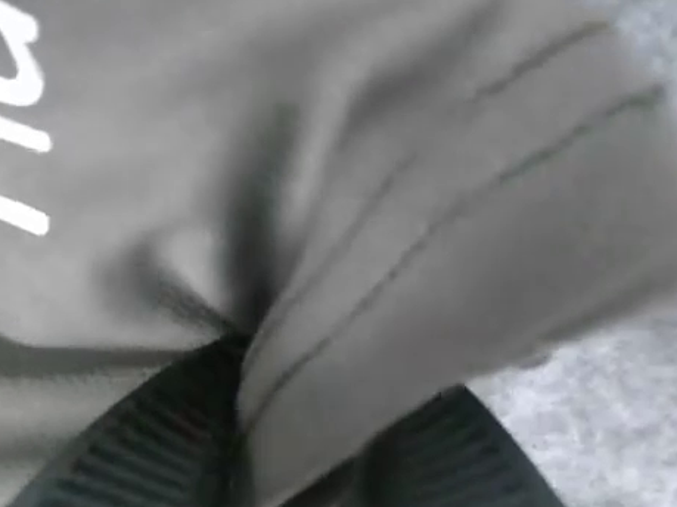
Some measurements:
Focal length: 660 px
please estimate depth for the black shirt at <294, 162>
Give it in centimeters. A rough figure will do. Approximately 10 cm.
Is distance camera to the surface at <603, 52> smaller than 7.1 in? Yes.
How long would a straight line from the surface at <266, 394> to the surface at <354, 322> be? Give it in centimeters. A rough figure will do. The distance is about 2 cm.
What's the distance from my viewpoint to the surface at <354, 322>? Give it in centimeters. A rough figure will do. 10 cm.
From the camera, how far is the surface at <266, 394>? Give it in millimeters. About 107 mm.
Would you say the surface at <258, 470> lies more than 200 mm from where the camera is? No.
